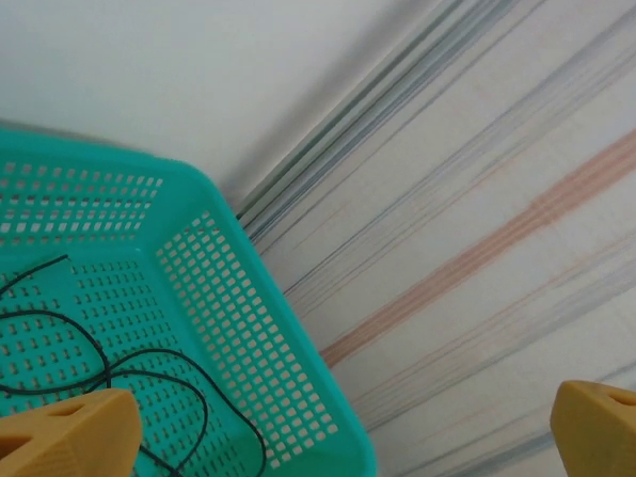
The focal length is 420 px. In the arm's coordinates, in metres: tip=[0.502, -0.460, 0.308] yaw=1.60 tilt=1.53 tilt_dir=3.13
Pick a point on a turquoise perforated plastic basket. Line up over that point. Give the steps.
Turquoise perforated plastic basket: at (268, 351)
Going straight down, the gripper lands: below the image
Error right in the image ~ 0.096 m
Error up in the image ~ 0.235 m
Image right, in the arm's axes = (cos(yaw), sin(yaw)) = (cos(1.60), sin(1.60)) = (-0.029, 1.000)
Image up, in the arm's axes = (-sin(yaw), cos(yaw)) = (-1.000, -0.029)
Move = error right * image right + error up * image up = 0.096 * (-0.029, 1.000) + 0.235 * (-1.000, -0.029) = (-0.238, 0.089) m
Goal = tip + move = (0.502, -0.460) + (-0.238, 0.089) = (0.264, -0.371) m
Length of the move = sqrt((-0.238)**2 + 0.089**2) = 0.254 m
Lined up before moving (within 0.02 m)? 0.254 >= 0.02, so no
